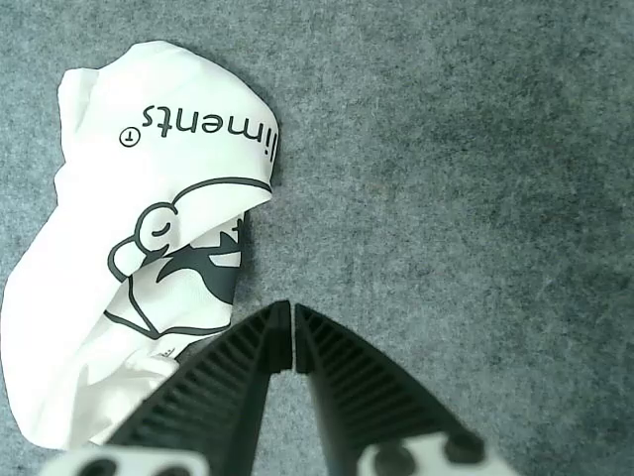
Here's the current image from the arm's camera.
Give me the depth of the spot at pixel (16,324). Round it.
About 0.22 meters.
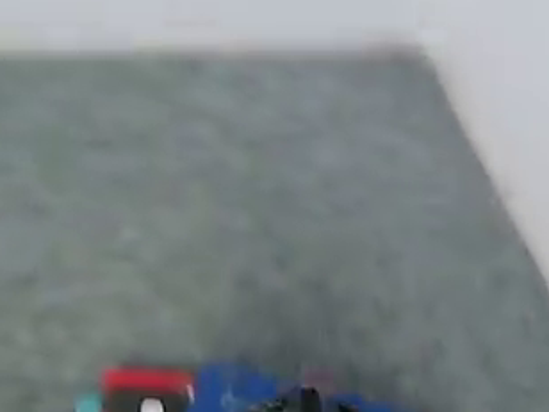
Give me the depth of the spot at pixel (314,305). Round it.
About 0.45 meters.
